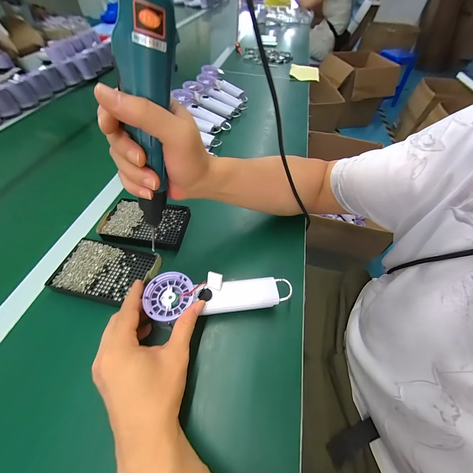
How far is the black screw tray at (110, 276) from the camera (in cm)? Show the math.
Opposite edges: (45, 284), (161, 259)
True size ≈ 18.4 cm
Apparent size = √((161 − 45)² + (284 − 259)²) = 119 px
Focal length ≈ 210 px
Distance = focal length × true size / apparent size = 210 × 18.4 / 119 = 32.5 cm
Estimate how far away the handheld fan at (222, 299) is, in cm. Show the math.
Opposite edges: (142, 305), (290, 282)
True size ≈ 20.0 cm
Apparent size = √((290 − 142)² + (305 − 282)²) = 150 px
Distance = focal length × true size / apparent size = 210 × 20.0 / 150 = 28.0 cm
